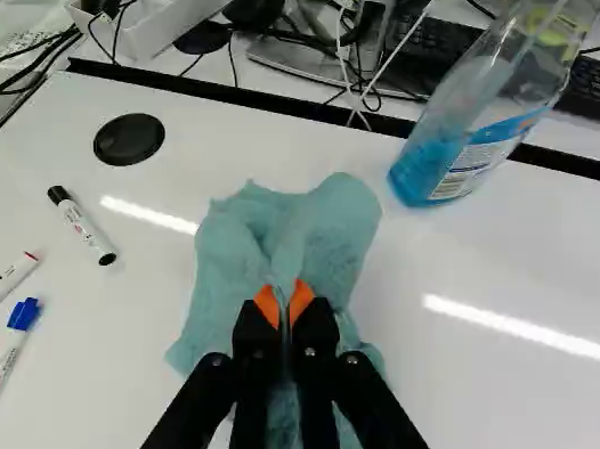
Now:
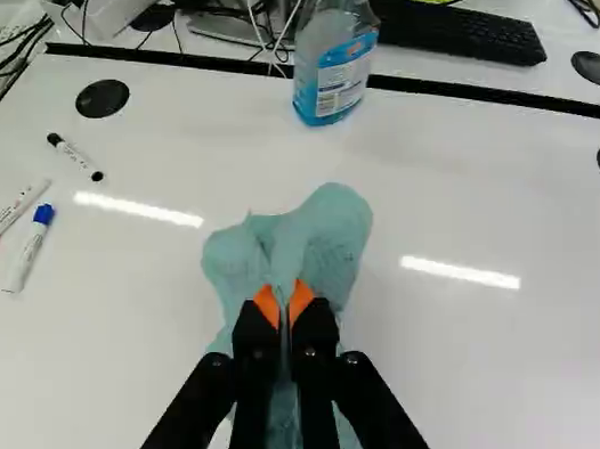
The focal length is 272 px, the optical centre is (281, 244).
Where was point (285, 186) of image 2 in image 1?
[379, 303]
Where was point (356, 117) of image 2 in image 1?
[476, 198]
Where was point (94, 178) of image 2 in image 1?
[102, 261]
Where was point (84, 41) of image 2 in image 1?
[114, 61]
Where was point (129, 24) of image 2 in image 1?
[173, 43]
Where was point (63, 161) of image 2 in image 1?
[64, 228]
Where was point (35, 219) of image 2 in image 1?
[11, 324]
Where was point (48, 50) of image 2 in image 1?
[70, 67]
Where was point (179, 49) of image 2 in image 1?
[234, 81]
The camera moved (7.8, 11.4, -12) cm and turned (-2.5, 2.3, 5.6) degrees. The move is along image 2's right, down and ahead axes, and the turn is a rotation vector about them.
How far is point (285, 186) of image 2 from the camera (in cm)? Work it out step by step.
In image 1: (379, 303)
Lens distortion: small
With the camera's turn undone = (379, 303) rotated by (2.5, -2.3, -5.6) degrees = (371, 281)
Parallax in y = 281 - 186 = 95 px
Pixels from centre = 281 - 244 = 37 px
Depth = (focal length * move down - pixels from centre * move ahead) / parallax = (272 * 11.4 - 37 * (-12)) / 95 = (3100.8 - (-444)) / 95 = 3544.8 / 95 = 37.3 cm
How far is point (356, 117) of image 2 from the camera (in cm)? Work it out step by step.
In image 1: (476, 198)
Lens distortion: small
With the camera's turn undone = (476, 198) rotated by (2.5, -2.3, -5.6) degrees = (456, 169)
Parallax in x = 456 - 356 = 100 px
Pixels from centre = 456 - 281 = 175 px
Depth = (focal length * move right - pixels from centre * move ahead) / parallax = (272 * 7.8 - 175 * (-12)) / 100 = (2121.6 - (-2100)) / 100 = 4221.6 / 100 = 42.2 cm
